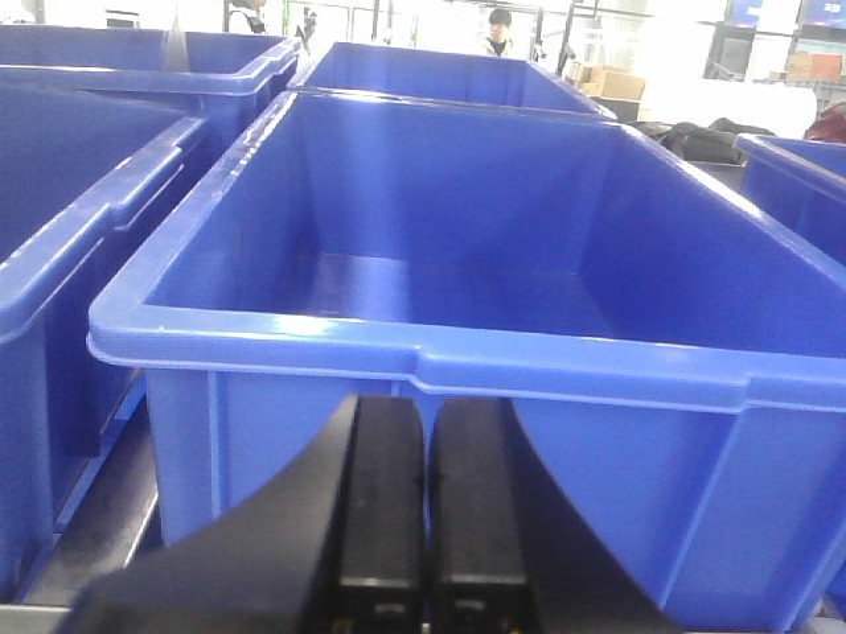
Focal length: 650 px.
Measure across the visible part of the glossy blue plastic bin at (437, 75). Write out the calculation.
Actual span ≈ 34.4 cm
Edges: (305, 63), (576, 89)
Apparent span = sqrt((576 - 305)^2 + (89 - 63)^2) = 272 px
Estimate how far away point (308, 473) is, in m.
0.090
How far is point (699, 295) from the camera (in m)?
0.466
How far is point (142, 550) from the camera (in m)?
0.314
